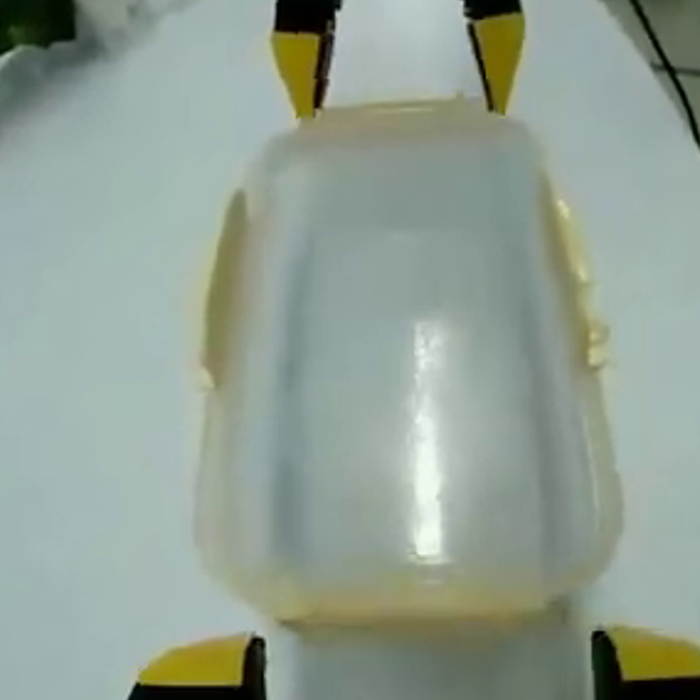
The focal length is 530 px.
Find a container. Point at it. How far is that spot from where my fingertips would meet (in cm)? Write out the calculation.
Where the fingertips would meet: pixel (419, 597), depth ≈ 12.4 cm
Container: pixel (407, 467), depth ≈ 20.2 cm
Forward = object depth - fingertip depth = 20.2 - 12.4 = 7.8 cm
Right of the fingertips ≈ -0.6 cm
Down from the fingertips ≈ -2.3 cm
Straight-line distance = √(forward² + right² + down²) = √(7.8² + (-0.6)² + (-2.3)²) = 8.2 cm
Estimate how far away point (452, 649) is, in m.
0.175
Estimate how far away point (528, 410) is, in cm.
21.0
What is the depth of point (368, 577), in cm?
18.5
